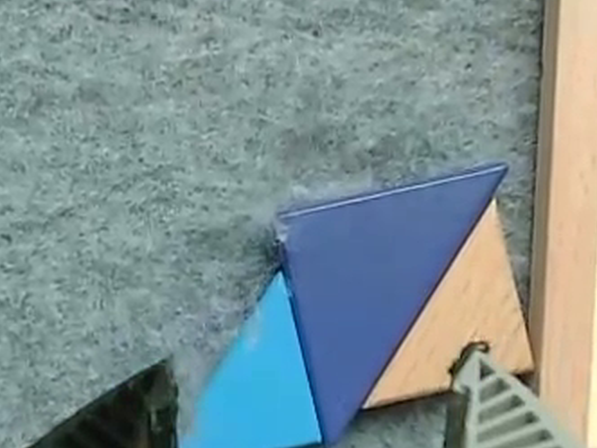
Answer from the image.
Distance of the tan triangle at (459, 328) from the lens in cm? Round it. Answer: roughly 16 centimeters
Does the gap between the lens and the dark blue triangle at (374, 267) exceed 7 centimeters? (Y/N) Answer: Y
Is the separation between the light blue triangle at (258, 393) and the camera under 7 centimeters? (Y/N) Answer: N
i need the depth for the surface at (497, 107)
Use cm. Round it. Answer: roughly 17 centimeters
